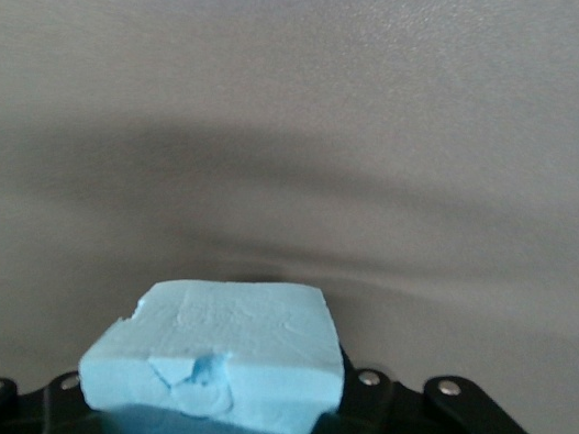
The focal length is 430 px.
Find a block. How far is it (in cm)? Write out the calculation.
Location: (219, 367)
Edge pixels: (79, 367), (342, 367)
Apparent span = 342 - 79 = 263 px
Actual span ~ 6.4 cm
Depth = focal length * actual span / apparent span = 430 * 6.4 / 263 = 10.5 cm
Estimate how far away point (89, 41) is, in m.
0.166
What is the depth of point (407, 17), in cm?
15.3
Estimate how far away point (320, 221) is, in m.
0.174
